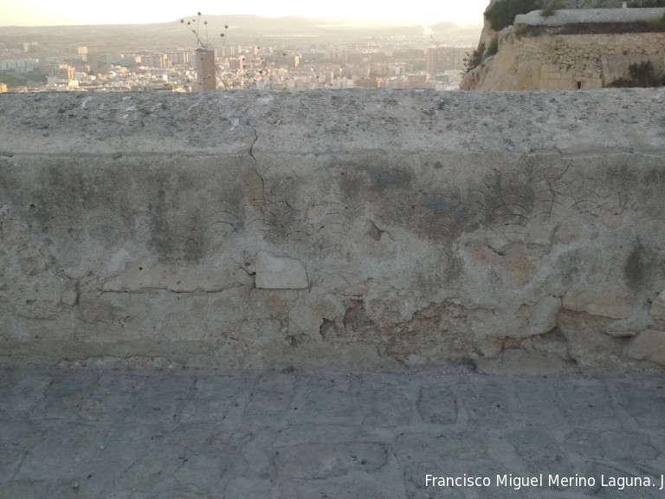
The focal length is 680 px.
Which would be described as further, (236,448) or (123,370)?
(123,370)

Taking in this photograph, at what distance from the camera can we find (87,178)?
95.0 inches

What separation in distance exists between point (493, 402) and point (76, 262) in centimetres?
158

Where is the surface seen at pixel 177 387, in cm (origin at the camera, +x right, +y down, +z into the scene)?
(-57, 50, 251)

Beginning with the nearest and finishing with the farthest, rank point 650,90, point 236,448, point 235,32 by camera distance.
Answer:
1. point 236,448
2. point 650,90
3. point 235,32

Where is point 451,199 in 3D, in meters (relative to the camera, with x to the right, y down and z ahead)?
(0.41, -0.17, 2.36)

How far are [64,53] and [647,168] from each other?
11.8m

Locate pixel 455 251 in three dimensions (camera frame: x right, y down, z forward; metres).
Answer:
(0.44, 0.01, 2.42)

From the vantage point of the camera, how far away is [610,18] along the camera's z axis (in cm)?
1149

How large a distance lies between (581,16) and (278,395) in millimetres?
11469

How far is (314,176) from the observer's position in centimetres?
236

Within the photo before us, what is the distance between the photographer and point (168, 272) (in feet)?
8.28

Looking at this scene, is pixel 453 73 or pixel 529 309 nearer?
pixel 529 309

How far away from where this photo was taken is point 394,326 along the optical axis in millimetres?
2543

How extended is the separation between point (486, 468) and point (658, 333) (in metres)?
0.90

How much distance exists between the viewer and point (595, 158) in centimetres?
228

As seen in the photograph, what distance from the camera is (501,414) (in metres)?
2.30

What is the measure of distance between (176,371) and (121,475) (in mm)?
596

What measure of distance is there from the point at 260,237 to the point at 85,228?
2.07 feet

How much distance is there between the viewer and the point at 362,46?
2128 centimetres

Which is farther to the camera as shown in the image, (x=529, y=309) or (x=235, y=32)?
(x=235, y=32)

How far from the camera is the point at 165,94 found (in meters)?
2.73

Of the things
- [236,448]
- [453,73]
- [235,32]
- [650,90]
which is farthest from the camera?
[235,32]
